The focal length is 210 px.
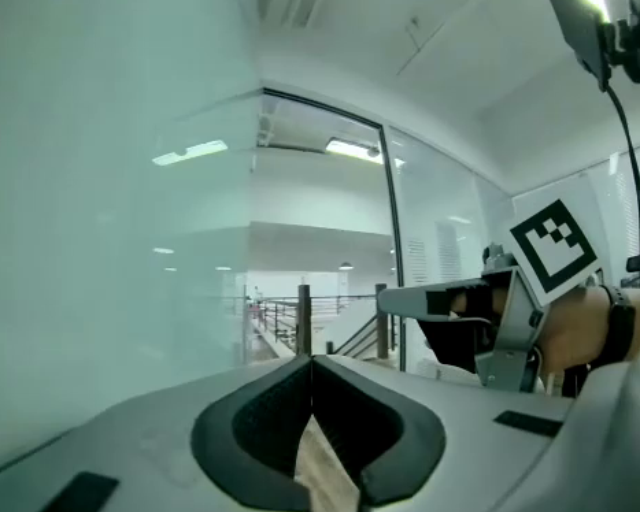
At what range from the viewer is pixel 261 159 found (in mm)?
949

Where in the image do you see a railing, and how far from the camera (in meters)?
(292, 321), 0.897 meters

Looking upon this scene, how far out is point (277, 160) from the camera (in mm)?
983

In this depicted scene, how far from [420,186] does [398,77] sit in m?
1.24

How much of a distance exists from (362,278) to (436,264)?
0.62m

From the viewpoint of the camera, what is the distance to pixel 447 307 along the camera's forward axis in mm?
168

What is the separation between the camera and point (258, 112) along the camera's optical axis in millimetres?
980

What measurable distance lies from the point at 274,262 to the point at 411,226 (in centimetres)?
89.2

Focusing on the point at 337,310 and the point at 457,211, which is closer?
the point at 337,310

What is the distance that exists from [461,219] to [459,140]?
99.0cm

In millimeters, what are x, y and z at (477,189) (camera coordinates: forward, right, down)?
(1771, 1586, -661)

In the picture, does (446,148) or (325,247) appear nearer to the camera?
(325,247)

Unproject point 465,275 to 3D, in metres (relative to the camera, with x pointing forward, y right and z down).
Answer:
(1.456, 1.139, 0.155)

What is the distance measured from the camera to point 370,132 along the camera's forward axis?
1286 millimetres

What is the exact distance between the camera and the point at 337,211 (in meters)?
1.08

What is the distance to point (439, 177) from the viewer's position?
4.918ft

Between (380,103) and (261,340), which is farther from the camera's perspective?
(380,103)

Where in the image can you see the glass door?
(70,206)

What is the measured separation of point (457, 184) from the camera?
160.1cm
